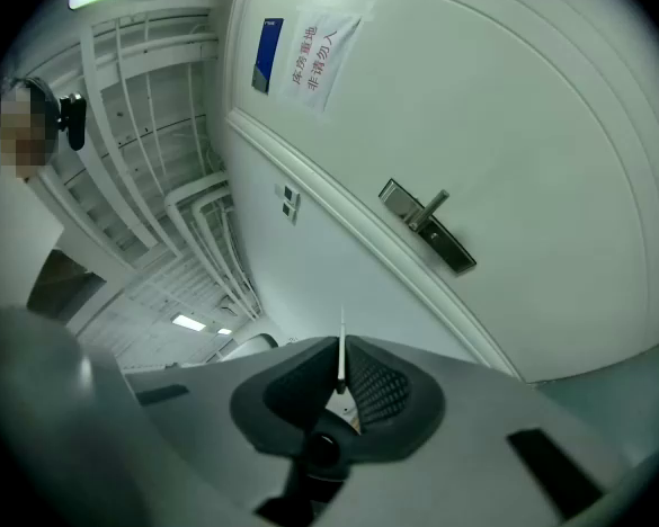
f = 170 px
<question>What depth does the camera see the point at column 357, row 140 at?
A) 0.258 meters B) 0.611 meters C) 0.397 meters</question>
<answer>C</answer>
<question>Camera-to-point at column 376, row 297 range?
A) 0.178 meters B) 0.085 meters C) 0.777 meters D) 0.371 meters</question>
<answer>C</answer>
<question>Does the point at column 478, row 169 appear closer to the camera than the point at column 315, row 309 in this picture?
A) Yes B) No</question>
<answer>A</answer>
